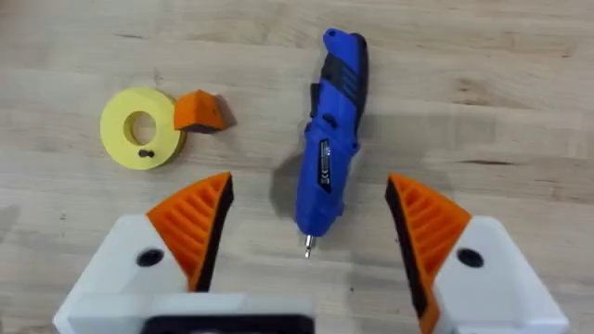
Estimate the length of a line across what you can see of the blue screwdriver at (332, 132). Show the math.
Actual size ~ 19.8 cm
Edges: (319, 235), (345, 33)
Size in the image = sqrt((345 - 319)**2 + (235 - 33)**2) = 204 px
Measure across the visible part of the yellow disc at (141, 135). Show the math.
Actual size ~ 8.8 cm
Edges: (128, 89), (151, 168)
Size in the image = sqrt((151 - 128)**2 + (168 - 89)**2) = 82 px
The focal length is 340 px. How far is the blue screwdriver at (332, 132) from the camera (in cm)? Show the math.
Distance = focal length * actual size / size in the image = 340 * 19.8 / 204 = 33.0 cm
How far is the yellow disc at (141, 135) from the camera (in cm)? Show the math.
Distance = focal length * actual size / size in the image = 340 * 8.8 / 82 = 36.5 cm
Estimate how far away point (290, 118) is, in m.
0.37
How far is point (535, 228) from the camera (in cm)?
35.7
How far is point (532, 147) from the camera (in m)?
0.35
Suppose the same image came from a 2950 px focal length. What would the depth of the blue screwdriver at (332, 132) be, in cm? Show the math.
Distance = focal length * actual size / size in the image = 2950 * 19.8 / 204 = 286.3 cm
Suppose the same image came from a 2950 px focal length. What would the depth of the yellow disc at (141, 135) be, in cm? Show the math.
Distance = focal length * actual size / size in the image = 2950 * 8.8 / 82 = 316.6 cm
